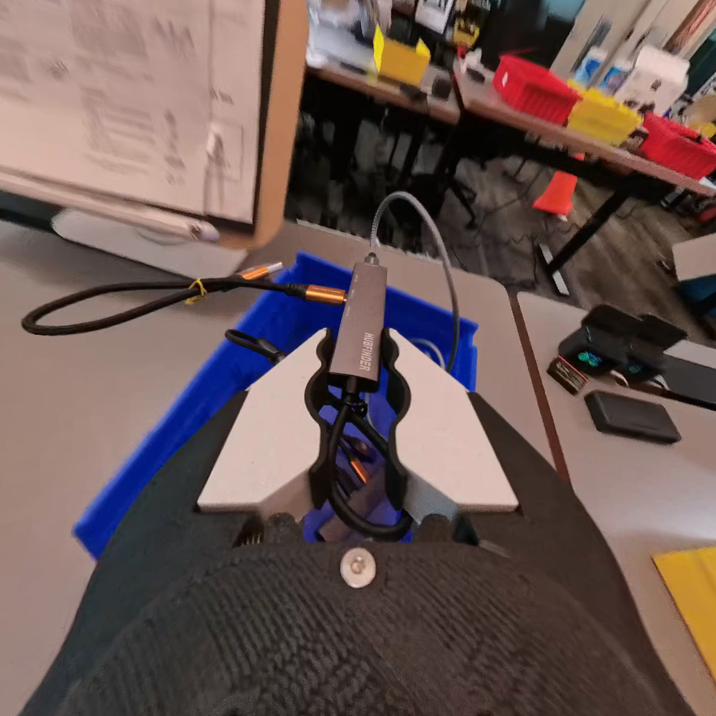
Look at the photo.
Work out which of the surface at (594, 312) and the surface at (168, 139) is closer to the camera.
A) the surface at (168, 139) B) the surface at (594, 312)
A) the surface at (168, 139)
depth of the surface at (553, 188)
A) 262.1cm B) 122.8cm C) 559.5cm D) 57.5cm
A) 262.1cm
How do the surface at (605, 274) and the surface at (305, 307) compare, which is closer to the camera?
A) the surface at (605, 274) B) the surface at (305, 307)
B) the surface at (305, 307)
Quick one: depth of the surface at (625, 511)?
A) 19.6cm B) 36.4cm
B) 36.4cm
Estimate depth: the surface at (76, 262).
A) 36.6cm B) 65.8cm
A) 36.6cm
